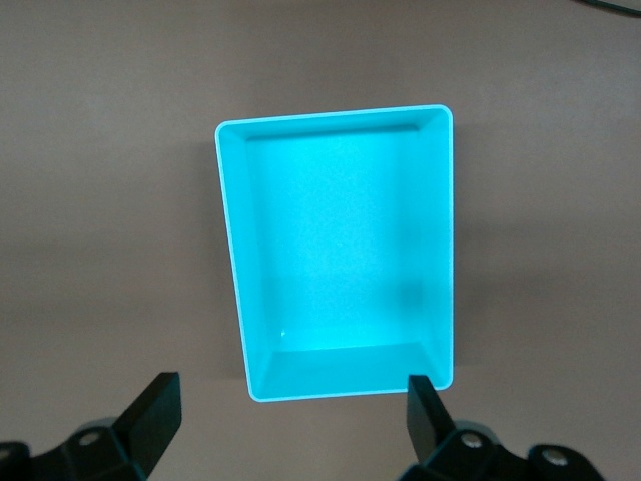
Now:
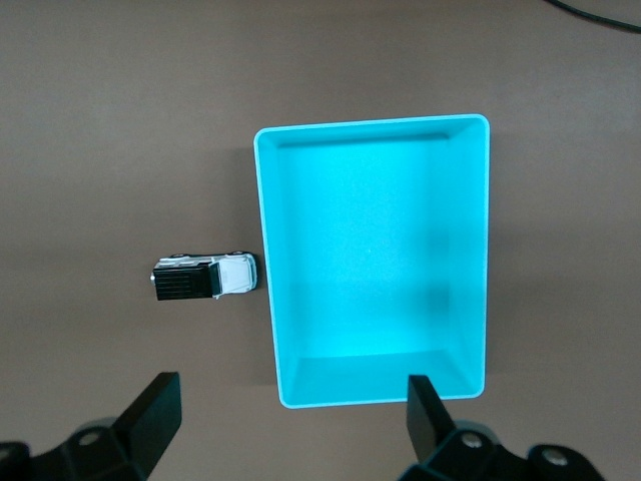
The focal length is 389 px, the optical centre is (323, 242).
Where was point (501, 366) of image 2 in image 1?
[473, 357]
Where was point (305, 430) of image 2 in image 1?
[281, 423]
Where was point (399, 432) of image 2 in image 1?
[373, 424]
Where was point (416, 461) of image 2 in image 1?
on the gripper
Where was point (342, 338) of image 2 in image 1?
[315, 331]
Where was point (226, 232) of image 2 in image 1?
[197, 227]
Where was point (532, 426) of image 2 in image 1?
[505, 416]
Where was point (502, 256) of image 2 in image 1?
[473, 247]
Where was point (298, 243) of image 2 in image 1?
[269, 236]
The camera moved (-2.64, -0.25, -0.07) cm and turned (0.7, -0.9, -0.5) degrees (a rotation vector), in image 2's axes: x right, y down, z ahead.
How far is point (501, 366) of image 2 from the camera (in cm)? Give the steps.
Same point in image 1: (473, 357)
Lens distortion: small
Without the rotation = (473, 357) rotated by (-0.7, 0.9, 0.5) degrees = (480, 364)
Shift in x = 480 - 501 = -21 px
Pixels from centre = 480 - 323 = 157 px
Depth = (focal length · move right - pixels from centre · move ahead) / shift = (389 · (-2.64) - 157 · (-0.07)) / (-21) = (-1026.96 - (-10.99)) / (-21) = -1015.97 / (-21) = 48.4 cm
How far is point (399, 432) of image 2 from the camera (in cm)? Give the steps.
Same point in image 1: (373, 424)
Lens distortion: small
Without the rotation = (373, 424) rotated by (-0.7, 0.9, 0.5) degrees = (378, 431)
Shift in x = 378 - 399 = -21 px
Pixels from centre = 378 - 323 = 55 px
Depth = (focal length · move right - pixels from centre · move ahead) / shift = (389 · (-2.64) - 55 · (-0.07)) / (-21) = (-1026.96 - (-3.85)) / (-21) = -1023.11 / (-21) = 48.7 cm
